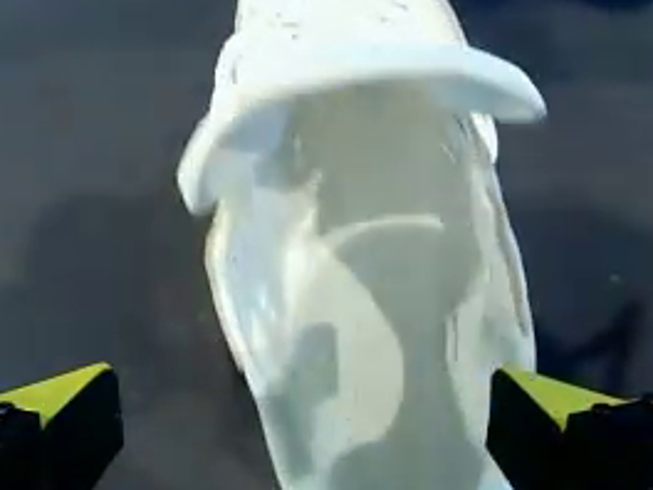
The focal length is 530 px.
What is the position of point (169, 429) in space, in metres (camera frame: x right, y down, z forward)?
(-0.077, 0.095, 0.245)

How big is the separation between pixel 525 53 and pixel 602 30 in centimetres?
5.0

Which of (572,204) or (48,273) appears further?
(48,273)

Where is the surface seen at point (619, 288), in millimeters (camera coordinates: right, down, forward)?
(141, 25, 225)

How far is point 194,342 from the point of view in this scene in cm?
24.7

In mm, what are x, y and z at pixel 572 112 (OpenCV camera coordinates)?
(124, -63, 235)

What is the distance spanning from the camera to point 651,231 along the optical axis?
0.737 ft

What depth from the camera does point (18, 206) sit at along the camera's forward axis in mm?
267

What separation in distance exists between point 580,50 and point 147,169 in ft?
0.77

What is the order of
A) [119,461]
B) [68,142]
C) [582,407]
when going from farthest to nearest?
[68,142] → [119,461] → [582,407]

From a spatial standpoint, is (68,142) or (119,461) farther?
(68,142)

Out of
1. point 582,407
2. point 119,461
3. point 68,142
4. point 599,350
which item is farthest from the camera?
point 68,142

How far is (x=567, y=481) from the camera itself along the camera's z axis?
0.07m

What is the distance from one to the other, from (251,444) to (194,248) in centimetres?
10.0

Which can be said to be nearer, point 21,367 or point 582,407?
point 582,407

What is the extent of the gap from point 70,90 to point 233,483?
0.23 m

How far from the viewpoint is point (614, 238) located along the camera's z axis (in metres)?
0.23

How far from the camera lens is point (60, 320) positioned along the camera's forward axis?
0.26 m

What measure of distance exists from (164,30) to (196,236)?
0.390 feet

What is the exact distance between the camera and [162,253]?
25.4 cm

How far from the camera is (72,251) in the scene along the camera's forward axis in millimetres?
260

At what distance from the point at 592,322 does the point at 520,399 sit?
6.28 inches

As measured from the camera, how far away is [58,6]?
27.9 cm
